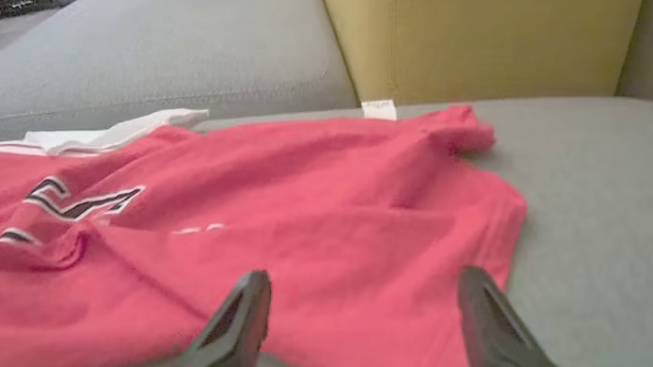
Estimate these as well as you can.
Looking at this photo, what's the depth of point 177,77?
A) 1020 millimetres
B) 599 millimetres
B) 599 millimetres
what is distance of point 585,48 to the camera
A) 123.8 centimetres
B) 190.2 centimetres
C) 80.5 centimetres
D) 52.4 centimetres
D) 52.4 centimetres
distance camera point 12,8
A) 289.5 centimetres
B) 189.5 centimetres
A) 289.5 centimetres
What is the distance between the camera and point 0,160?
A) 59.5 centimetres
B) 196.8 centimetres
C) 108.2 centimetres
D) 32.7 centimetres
D) 32.7 centimetres
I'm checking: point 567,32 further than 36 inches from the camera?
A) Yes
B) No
B) No
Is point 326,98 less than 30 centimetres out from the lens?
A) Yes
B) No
B) No
